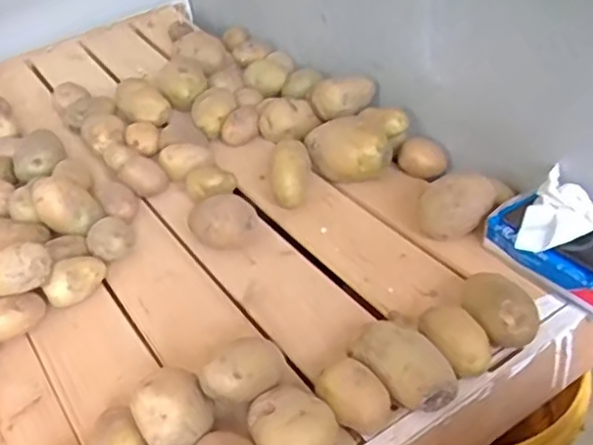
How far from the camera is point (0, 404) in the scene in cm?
65.0

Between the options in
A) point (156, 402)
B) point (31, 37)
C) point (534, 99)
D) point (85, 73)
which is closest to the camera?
point (156, 402)

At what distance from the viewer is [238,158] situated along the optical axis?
944 mm

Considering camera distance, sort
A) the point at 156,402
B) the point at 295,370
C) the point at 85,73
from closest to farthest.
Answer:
the point at 156,402, the point at 295,370, the point at 85,73

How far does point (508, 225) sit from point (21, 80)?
0.92 metres

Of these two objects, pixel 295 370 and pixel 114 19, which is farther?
pixel 114 19

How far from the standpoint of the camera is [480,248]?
28.39 inches

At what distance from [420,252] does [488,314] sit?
0.15 meters

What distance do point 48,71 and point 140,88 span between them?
11.14 inches

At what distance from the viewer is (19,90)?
1.17 meters

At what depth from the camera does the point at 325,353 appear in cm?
64.2

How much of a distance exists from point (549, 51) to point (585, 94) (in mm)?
63

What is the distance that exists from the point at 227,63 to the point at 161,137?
0.25m

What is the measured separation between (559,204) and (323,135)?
306 mm

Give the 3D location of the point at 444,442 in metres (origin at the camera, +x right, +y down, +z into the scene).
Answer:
(0.134, 0.199, 0.589)

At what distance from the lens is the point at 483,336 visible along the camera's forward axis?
587 millimetres

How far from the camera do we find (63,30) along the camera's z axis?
1.34 metres

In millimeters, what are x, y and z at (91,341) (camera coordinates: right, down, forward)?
(-220, 128, 706)

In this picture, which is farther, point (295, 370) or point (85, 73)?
point (85, 73)

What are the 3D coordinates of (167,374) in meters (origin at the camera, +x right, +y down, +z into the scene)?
(-0.108, 0.127, 0.549)

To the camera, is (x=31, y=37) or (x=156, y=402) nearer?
(x=156, y=402)

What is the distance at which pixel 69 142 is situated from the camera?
1050mm

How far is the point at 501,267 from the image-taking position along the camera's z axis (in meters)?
0.69
